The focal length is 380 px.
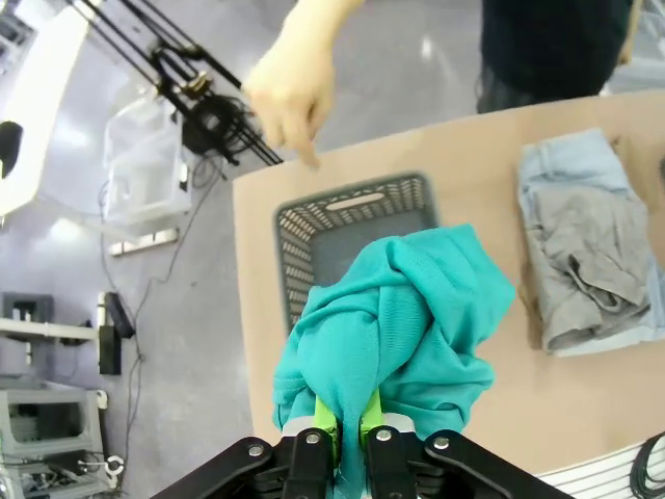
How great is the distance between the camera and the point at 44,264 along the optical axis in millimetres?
1946

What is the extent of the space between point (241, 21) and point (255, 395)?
2.05 metres

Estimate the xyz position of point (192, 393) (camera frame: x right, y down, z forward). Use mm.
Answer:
(-603, 608, 1513)

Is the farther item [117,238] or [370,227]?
[117,238]

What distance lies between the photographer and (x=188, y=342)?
1.56 metres

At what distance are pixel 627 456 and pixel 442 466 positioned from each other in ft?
2.08

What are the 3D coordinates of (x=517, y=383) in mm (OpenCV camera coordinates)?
(282, 192, 497)

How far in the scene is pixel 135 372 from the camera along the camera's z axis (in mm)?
1611

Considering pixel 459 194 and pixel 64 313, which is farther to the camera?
pixel 64 313

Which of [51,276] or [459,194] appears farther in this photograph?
[51,276]

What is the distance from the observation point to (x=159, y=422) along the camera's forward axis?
1.53 m

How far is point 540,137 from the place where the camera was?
556 mm

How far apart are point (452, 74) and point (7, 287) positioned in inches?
122.35

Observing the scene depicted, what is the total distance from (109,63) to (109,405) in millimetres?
2298

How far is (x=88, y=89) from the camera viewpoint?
2.18m

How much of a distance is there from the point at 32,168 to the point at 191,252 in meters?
0.81

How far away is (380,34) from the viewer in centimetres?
157.7

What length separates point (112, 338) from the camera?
5.323 feet

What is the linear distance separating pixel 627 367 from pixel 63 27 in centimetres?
215.7

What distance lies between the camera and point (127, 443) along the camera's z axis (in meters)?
1.56

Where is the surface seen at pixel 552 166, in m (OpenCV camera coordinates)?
(0.322, -0.128, 0.472)
